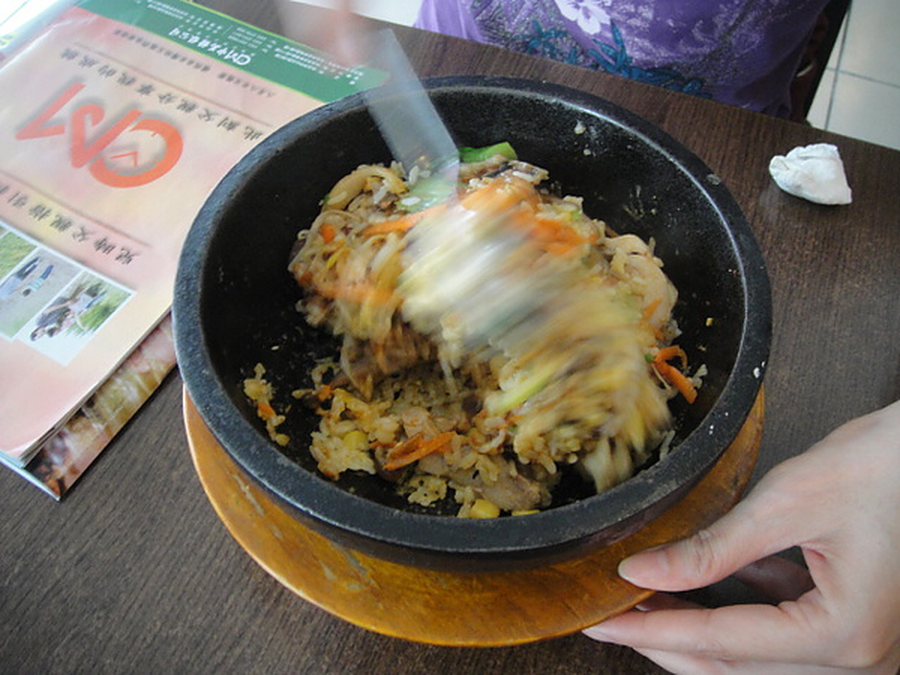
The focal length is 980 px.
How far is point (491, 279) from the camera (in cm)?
31.0
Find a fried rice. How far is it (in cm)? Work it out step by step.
Location: (497, 386)
Opposite edges: (299, 305), (695, 395)
Span in pixels = sqrt((695 - 299)^2 + (395 - 305)^2) = 406 px
True span: about 13.3 cm
Depth = focal length * true span / span in pixels = 980 * 13.3 / 406 = 32.1 cm
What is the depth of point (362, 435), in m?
0.323
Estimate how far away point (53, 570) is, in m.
0.318
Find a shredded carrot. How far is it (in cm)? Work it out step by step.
Location: (404, 221)
Opposite edges: (363, 233), (446, 207)
Span in pixels = sqrt((446 - 363)^2 + (233 - 207)^2) = 87 px
True span: about 2.9 cm
Depth = focal length * true span / span in pixels = 980 * 2.9 / 87 = 32.7 cm
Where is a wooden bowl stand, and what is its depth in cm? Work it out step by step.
Location: (455, 591)
Opposite edges: (234, 537), (720, 515)
Span in pixels = sqrt((720 - 234)^2 + (537 - 515)^2) = 486 px
True span: about 14.4 cm
Depth = focal length * true span / span in pixels = 980 * 14.4 / 486 = 29.0 cm
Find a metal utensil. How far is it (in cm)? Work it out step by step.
Location: (456, 240)
Opposite edges: (375, 33), (507, 351)
Span in pixels = sqrt((507 - 375)^2 + (351 - 33)^2) = 344 px
True span: about 11.1 cm
Depth = focal length * true span / span in pixels = 980 * 11.1 / 344 = 31.6 cm
